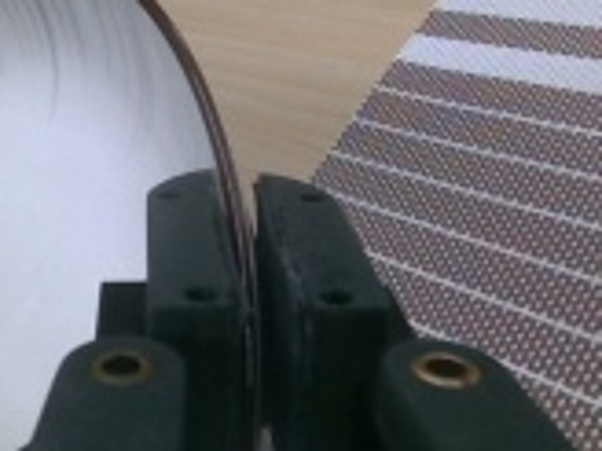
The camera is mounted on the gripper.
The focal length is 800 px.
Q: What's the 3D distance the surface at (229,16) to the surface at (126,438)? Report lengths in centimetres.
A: 25.6 cm.
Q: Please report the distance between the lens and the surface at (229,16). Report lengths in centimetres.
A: 29.7 cm.
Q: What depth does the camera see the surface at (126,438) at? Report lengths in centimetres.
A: 5.9 cm.
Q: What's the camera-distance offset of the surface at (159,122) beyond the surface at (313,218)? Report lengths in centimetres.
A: 3.3 cm.
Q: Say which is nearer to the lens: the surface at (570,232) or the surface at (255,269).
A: The surface at (255,269).
